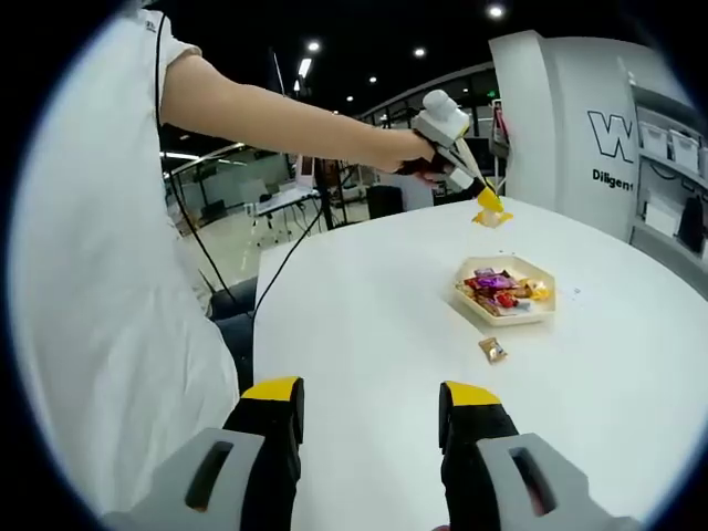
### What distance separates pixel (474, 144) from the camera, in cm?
274.4

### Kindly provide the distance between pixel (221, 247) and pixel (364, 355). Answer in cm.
415.9

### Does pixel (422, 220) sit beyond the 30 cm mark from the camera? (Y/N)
Y

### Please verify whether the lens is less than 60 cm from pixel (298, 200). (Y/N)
N

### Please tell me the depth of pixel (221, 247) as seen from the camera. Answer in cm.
353.5

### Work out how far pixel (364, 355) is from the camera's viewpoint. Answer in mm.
319

